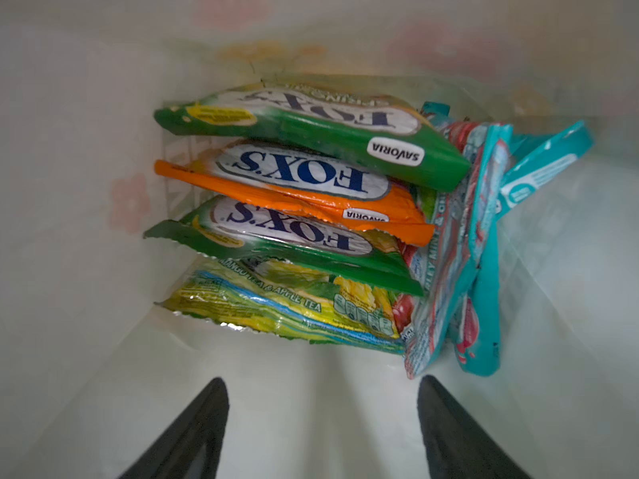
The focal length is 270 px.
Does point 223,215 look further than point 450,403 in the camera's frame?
Yes

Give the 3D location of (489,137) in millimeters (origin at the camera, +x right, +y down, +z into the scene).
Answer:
(75, -42, 116)

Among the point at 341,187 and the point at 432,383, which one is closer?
the point at 432,383

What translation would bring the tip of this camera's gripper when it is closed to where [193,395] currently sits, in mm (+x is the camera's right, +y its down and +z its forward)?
(-78, 38, 68)

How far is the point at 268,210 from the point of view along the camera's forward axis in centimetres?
17.1

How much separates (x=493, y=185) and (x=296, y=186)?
10.0 centimetres

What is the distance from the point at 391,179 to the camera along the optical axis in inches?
6.33

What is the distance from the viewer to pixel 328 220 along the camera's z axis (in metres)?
0.160

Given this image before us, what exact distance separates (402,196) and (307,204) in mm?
56

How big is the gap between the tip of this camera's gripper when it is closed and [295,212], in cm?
9.4

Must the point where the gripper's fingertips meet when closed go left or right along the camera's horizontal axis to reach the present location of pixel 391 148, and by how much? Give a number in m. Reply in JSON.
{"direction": "right", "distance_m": 0.033}

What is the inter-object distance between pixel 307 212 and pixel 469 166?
86 mm

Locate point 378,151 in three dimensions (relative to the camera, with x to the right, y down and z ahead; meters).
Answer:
(0.029, -0.041, 0.132)

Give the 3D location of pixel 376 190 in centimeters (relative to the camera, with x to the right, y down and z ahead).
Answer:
(3.4, -2.7, 15.7)

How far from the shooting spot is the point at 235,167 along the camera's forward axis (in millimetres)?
166

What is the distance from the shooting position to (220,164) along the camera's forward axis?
0.169 m

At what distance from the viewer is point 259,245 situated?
6.66 inches

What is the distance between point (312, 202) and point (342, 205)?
0.058ft

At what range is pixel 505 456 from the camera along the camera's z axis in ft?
0.200

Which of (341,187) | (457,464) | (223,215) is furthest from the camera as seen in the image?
(223,215)

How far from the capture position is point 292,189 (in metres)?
0.159

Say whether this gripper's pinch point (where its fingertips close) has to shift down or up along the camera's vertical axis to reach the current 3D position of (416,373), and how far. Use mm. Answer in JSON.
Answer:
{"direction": "down", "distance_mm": 30}

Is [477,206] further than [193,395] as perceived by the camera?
No

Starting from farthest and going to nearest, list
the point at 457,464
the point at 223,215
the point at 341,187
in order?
the point at 223,215 → the point at 341,187 → the point at 457,464

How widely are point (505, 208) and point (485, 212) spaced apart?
14 mm

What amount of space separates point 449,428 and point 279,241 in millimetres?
123

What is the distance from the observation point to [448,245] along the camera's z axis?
0.143 meters
